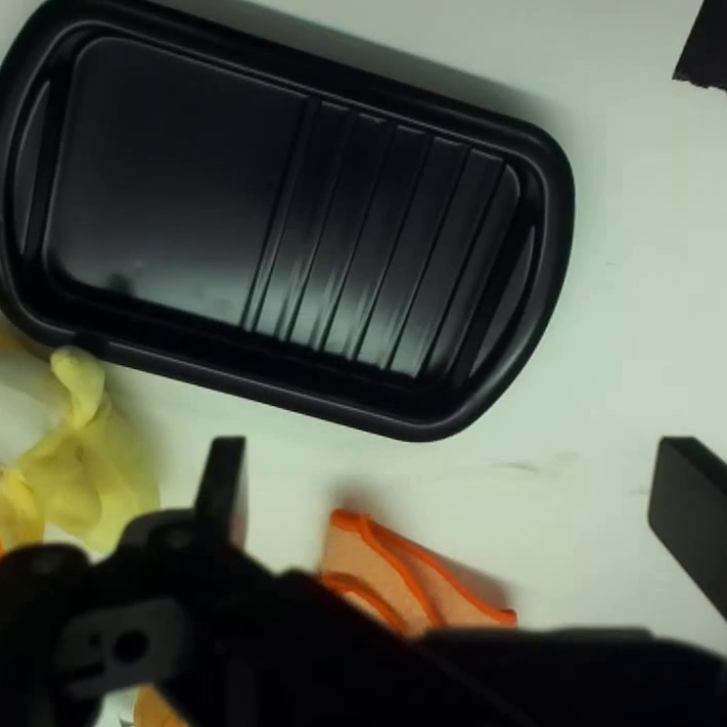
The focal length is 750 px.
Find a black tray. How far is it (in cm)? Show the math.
Pixel: (275, 226)
Endpoints: (220, 389), (312, 56)
Apparent size = sqrt((312 - 220)**2 + (389 - 56)**2) = 345 px
Physical size ~ 15.1 cm
Distance from the camera = focal length * physical size / apparent size = 750 * 15.1 / 345 = 32.8 cm
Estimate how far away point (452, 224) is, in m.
0.342
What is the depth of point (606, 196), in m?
0.343
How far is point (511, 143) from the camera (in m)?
0.318
